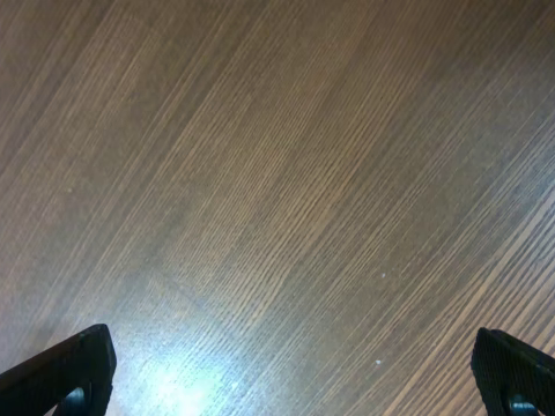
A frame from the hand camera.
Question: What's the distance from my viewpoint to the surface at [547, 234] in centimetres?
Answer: 25.2

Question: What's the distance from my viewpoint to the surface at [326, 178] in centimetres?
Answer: 28.9

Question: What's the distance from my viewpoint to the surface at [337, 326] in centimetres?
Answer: 29.0

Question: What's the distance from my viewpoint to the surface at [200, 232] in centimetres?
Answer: 31.6

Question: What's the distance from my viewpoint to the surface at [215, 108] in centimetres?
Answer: 31.0

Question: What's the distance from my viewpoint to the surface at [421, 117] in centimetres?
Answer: 27.1

